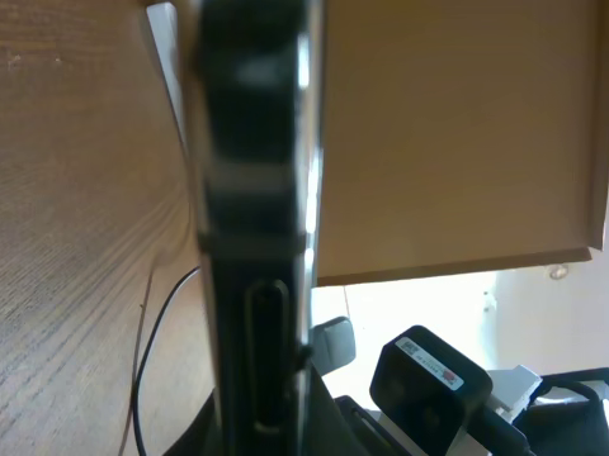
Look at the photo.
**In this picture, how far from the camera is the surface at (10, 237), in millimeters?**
approx. 208 mm

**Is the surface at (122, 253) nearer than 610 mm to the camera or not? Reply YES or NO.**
YES

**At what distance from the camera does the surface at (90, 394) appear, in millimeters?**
approx. 252 mm

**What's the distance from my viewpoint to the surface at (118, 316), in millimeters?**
approx. 300 mm

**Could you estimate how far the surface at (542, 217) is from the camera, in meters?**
approx. 0.953 m

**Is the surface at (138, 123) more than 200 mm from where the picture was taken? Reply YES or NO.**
YES

